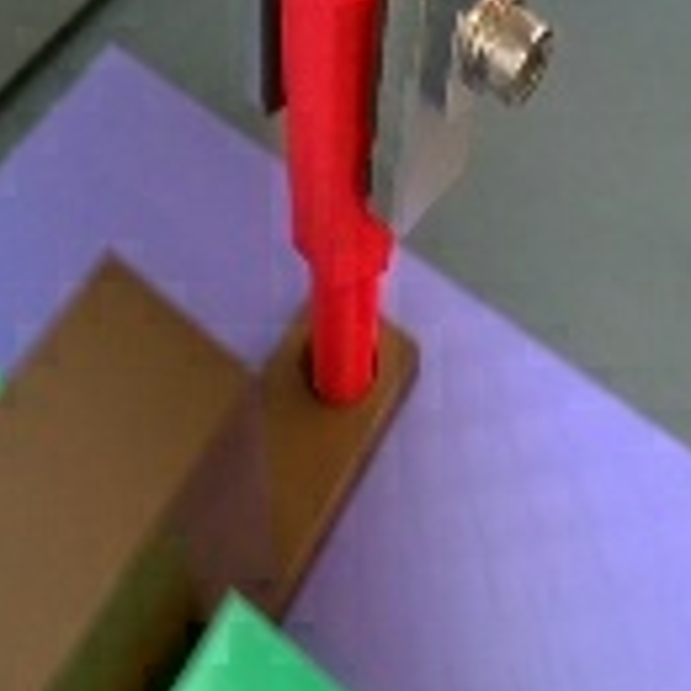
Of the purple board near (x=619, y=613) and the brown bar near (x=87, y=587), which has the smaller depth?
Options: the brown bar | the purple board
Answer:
the brown bar
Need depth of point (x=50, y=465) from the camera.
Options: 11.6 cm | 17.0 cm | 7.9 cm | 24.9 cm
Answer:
11.6 cm
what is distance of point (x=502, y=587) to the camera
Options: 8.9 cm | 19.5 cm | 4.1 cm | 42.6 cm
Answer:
19.5 cm
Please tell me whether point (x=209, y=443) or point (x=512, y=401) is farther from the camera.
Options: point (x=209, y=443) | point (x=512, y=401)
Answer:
point (x=512, y=401)
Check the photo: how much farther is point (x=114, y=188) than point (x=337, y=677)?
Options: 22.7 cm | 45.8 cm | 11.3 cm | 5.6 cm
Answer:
5.6 cm
